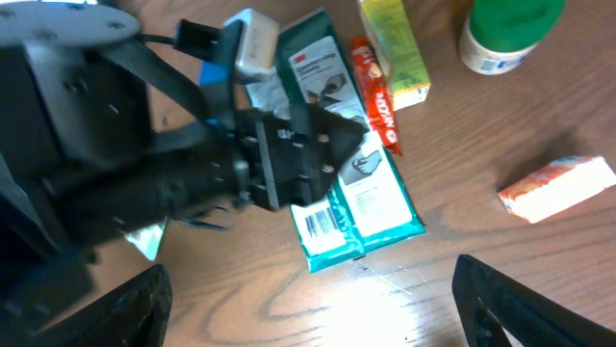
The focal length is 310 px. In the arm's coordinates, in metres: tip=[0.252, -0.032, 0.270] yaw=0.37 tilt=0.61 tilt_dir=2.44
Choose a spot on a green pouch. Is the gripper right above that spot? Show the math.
Green pouch: at (362, 218)
Going straight down, the gripper lands at: (381, 226)
Error right in the image ≈ -0.020 m
Error up in the image ≈ 0.009 m
Image right, in the arm's axes = (cos(yaw), sin(yaw)) = (cos(0.37), sin(0.37)) = (0.932, 0.362)
Image up, in the arm's axes = (-sin(yaw), cos(yaw)) = (-0.362, 0.932)
Move = error right × image right + error up × image up = -0.020 × (0.932, 0.362) + 0.009 × (-0.362, 0.932) = (-0.022, 0.001) m
New position = tip + move = (0.252, -0.032) + (-0.022, 0.001) = (0.230, -0.031) m
Distance to move = √((-0.022)² + 0.001²) = 0.022 m
Lined up (within 0.02 m)? 0.022 ≥ 0.02, so no
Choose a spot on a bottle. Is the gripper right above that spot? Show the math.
Bottle: at (507, 24)
Going straight down, the gripper lands at: (381, 226)
Error right in the image ≈ 0.111 m
Error up in the image ≈ 0.172 m
Image right, in the arm's axes = (cos(yaw), sin(yaw)) = (cos(0.37), sin(0.37)) = (0.932, 0.362)
Image up, in the arm's axes = (-sin(yaw), cos(yaw)) = (-0.362, 0.932)
Move = error right × image right + error up × image up = 0.111 × (0.932, 0.362) + 0.172 × (-0.362, 0.932) = (0.041, 0.200) m
New position = tip + move = (0.252, -0.032) + (0.041, 0.200) = (0.293, 0.168) m
Distance to move = √(0.041² + 0.200²) = 0.204 m
Lined up (within 0.02 m)? 0.204 ≥ 0.02, so no
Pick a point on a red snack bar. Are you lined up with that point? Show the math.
Red snack bar: at (369, 75)
Going straight down, the gripper lands at: (381, 226)
Error right in the image ≈ -0.011 m
Error up in the image ≈ 0.171 m
Image right, in the arm's axes = (cos(yaw), sin(yaw)) = (cos(0.37), sin(0.37)) = (0.932, 0.362)
Image up, in the arm's axes = (-sin(yaw), cos(yaw)) = (-0.362, 0.932)
Move = error right × image right + error up × image up = -0.011 × (0.932, 0.362) + 0.171 × (-0.362, 0.932) = (-0.072, 0.155) m
New position = tip + move = (0.252, -0.032) + (-0.072, 0.155) = (0.180, 0.123) m
Distance to move = √((-0.072)² + 0.155²) = 0.171 m
Lined up (within 0.02 m)? 0.171 ≥ 0.02, so no
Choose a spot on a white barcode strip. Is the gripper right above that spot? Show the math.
White barcode strip: at (321, 225)
Going straight down, the gripper lands at: (381, 226)
Error right in the image ≈ -0.068 m
Error up in the image ≈ -0.001 m
Image right, in the arm's axes = (cos(yaw), sin(yaw)) = (cos(0.37), sin(0.37)) = (0.932, 0.362)
Image up, in the arm's axes = (-sin(yaw), cos(yaw)) = (-0.362, 0.932)
Move = error right × image right + error up × image up = -0.068 × (0.932, 0.362) + (-0.001) × (-0.362, 0.932) = (-0.063, -0.026) m
New position = tip + move = (0.252, -0.032) + (-0.063, -0.026) = (0.189, -0.058) m
Distance to move = √((-0.063)² + (-0.026)²) = 0.068 m
Lined up (within 0.02 m)? 0.068 ≥ 0.02, so no
